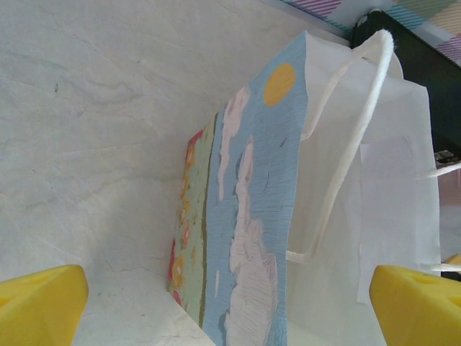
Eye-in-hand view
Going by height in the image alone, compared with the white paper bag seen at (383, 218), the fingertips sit lower.
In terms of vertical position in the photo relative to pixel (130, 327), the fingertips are further up.
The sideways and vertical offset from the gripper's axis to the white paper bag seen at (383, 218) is 0.125 metres to the right and 0.057 metres down.
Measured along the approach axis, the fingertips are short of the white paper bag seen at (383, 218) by 0.117 metres.
